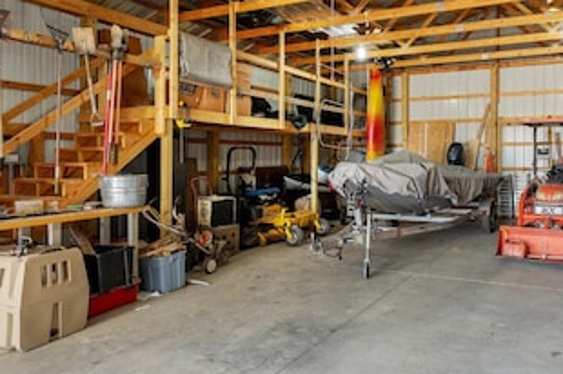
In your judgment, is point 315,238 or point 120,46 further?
point 315,238

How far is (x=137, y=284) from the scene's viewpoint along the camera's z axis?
6.09m

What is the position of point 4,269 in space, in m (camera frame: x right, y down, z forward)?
(-2.35, 0.71, 4.71)

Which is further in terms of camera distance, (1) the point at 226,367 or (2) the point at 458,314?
(2) the point at 458,314

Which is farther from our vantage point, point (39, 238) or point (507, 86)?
point (507, 86)

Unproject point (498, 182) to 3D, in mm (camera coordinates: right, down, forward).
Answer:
(5431, -110, 10526)

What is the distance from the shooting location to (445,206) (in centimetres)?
813

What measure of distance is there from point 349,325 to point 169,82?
4.15 meters

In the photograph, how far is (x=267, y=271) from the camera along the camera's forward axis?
7100 millimetres

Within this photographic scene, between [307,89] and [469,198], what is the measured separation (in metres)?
6.37

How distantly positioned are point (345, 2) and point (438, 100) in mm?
5266

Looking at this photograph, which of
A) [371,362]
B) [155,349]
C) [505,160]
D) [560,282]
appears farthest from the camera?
[505,160]

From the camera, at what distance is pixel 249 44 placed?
11.6 meters

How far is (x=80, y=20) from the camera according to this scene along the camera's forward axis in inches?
333

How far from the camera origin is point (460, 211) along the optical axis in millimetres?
8246

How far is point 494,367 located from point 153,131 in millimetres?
5204

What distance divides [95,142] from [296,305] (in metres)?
3.84

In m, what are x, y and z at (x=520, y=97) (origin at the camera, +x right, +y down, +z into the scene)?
(6.91, -2.59, 11.96)

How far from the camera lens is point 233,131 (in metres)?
11.6

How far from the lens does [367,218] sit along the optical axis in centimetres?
655

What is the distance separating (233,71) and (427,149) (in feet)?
25.2

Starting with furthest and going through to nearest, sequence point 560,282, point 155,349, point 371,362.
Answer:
point 560,282 > point 155,349 > point 371,362

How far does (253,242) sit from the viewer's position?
915 cm
